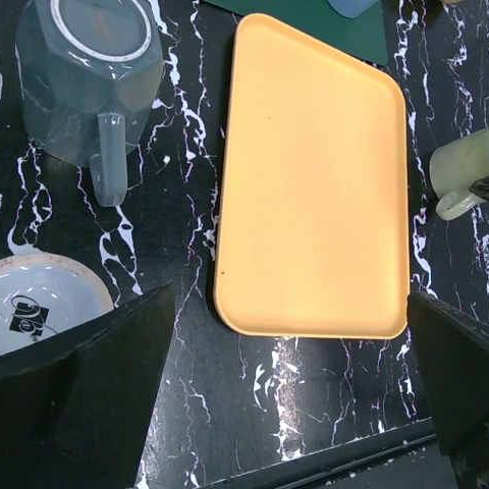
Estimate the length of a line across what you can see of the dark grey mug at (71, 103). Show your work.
True size ≈ 7.8 cm
Opposite edges: (23, 103), (152, 103)
Apparent size = 152 - 23 = 129 px
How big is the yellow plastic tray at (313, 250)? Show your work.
True size ≈ 30.5 cm
Opposite edges: (309, 335), (327, 45)
Apparent size = √((327 - 309)² + (335 - 45)²) = 291 px
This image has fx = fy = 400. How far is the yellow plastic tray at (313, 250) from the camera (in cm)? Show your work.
Depth = focal length · true size / apparent size = 400 · 30.5 / 291 = 41.9 cm
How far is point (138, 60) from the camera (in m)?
0.210
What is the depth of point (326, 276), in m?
0.389
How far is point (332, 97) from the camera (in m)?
0.430
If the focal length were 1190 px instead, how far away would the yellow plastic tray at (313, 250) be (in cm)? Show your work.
Depth = focal length · true size / apparent size = 1190 · 30.5 / 291 = 124.7 cm
